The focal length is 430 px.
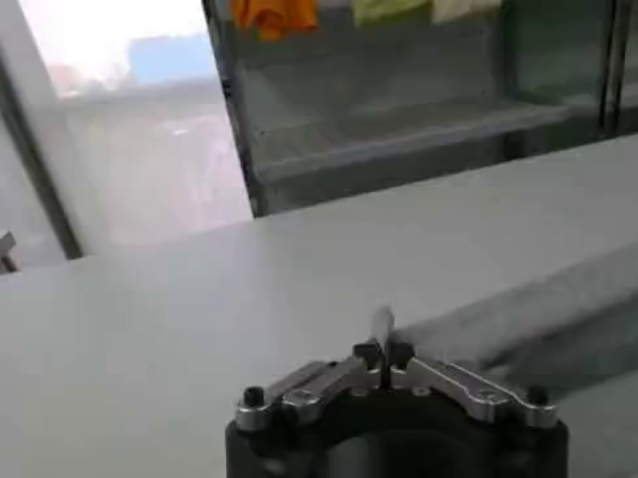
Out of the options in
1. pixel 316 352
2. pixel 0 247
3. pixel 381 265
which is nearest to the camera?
pixel 316 352

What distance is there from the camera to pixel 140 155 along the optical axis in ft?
5.186

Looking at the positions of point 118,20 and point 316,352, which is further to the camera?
point 118,20

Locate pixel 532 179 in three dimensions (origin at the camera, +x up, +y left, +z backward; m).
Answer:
(0.074, -0.268, -0.517)

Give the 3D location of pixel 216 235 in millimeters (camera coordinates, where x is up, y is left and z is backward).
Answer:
(4, 121, -522)

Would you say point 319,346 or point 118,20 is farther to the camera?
point 118,20

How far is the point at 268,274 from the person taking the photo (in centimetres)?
40.7

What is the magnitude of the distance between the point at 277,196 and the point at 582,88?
982 millimetres

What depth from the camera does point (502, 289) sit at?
0.318 m

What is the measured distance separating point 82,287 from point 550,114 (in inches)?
47.52

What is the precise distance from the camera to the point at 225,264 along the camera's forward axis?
0.445 meters

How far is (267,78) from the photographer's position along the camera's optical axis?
1.346 m

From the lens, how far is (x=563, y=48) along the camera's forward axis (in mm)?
1257

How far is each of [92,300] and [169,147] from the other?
4.135ft

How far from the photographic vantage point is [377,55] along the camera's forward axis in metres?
1.370

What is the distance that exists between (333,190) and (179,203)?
23.56 inches

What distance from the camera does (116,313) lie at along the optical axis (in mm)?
390

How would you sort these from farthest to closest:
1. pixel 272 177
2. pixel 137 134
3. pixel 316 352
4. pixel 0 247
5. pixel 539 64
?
pixel 137 134, pixel 539 64, pixel 272 177, pixel 0 247, pixel 316 352

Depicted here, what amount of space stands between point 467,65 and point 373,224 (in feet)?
3.950

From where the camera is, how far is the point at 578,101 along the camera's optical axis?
45.03 inches

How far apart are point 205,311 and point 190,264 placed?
106mm

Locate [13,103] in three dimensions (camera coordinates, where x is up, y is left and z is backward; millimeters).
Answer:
(439, 983, -1475)
